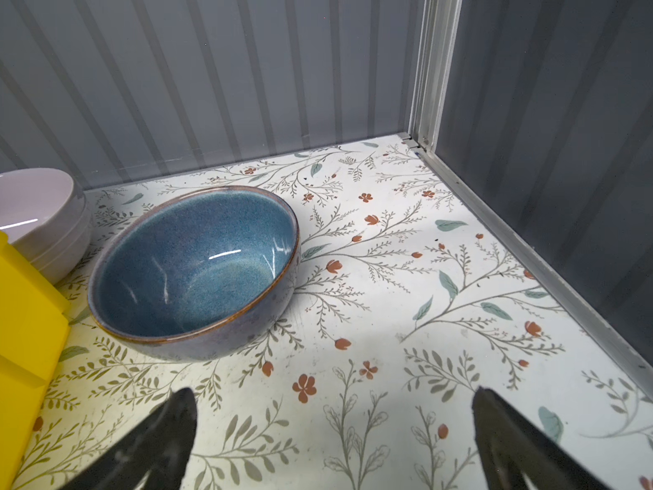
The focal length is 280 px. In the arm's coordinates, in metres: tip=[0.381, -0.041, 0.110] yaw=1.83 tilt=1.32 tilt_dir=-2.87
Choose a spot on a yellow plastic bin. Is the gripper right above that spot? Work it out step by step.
Yellow plastic bin: at (10, 327)
Where the gripper would land: (341, 477)
Offset right in the image: about -0.211 m
Offset up in the image: about 0.068 m
Image right, in the arm's axes = (cos(yaw), sin(yaw)) = (cos(1.83), sin(1.83)) = (-0.256, 0.967)
Image up, in the arm's axes = (-sin(yaw), cos(yaw)) = (-0.967, -0.256)
Move = offset right * image right + offset up * image up = -0.211 * (-0.256, 0.967) + 0.068 * (-0.967, -0.256) = (-0.012, -0.221) m
Target = tip + move = (0.381, -0.041) + (-0.012, -0.221) = (0.369, -0.262) m
Length of the move = sqrt((-0.012)^2 + (-0.221)^2) = 0.221 m
Lined up (within 0.02 m)? 0.221 >= 0.02, so no
